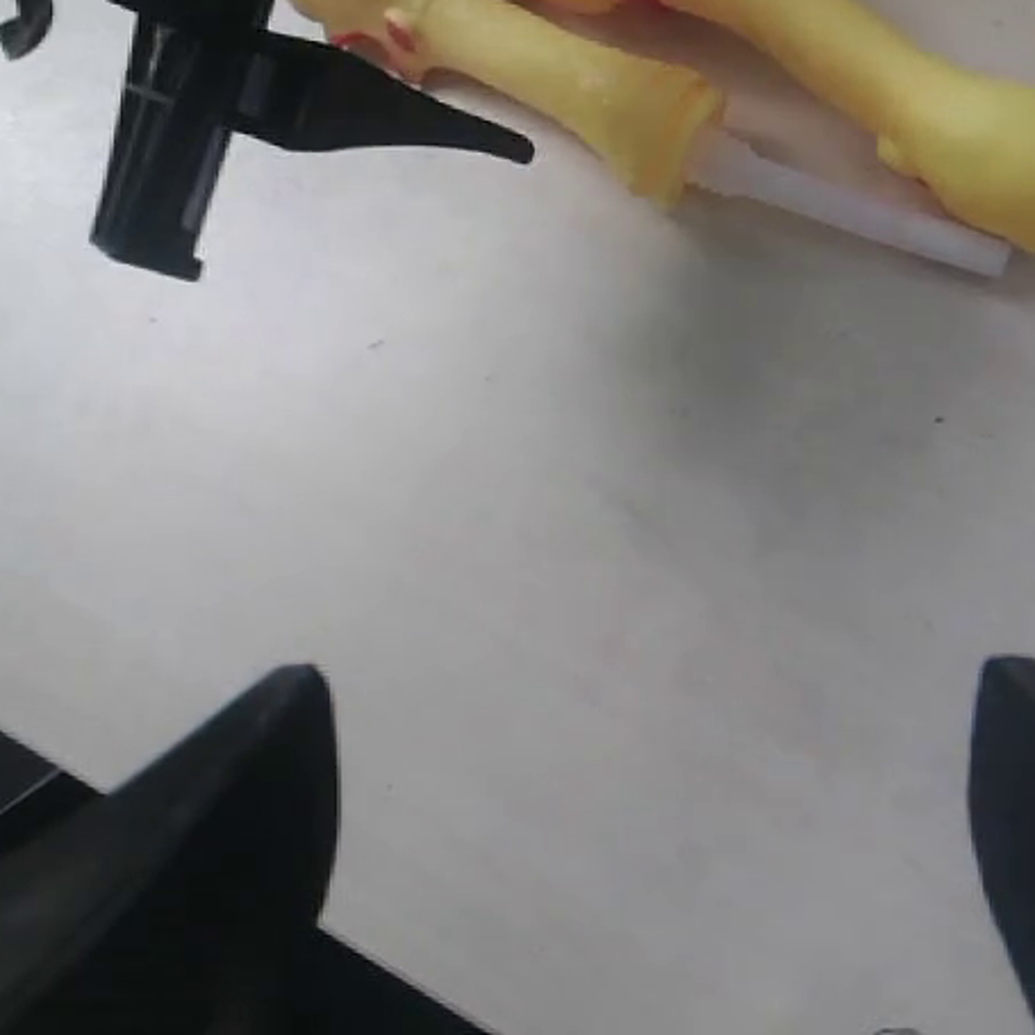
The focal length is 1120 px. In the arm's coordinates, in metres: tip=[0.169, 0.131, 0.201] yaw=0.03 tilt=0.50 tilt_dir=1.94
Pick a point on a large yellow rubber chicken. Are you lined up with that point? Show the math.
Large yellow rubber chicken: at (1004, 158)
Spot straight below the gripper: (764, 632)
Gap right in the image ≈ 0.063 m
Gap up in the image ≈ 0.123 m
Image right, in the arm's axes = (cos(yaw), sin(yaw)) = (cos(0.03), sin(0.03)) = (1.000, 0.030)
Image up, in the arm's axes = (-sin(yaw), cos(yaw)) = (-0.030, 1.000)
Move = gap right × image right + gap up × image up = 0.063 × (1.000, 0.030) + 0.123 × (-0.030, 1.000) = (0.059, 0.125) m
Target = tip + move = (0.169, 0.131) + (0.059, 0.125) = (0.228, 0.256) m
Distance to move = √(0.059² + 0.125²) = 0.138 m
Lined up (within 0.02 m)? 0.138 ≥ 0.02, so no
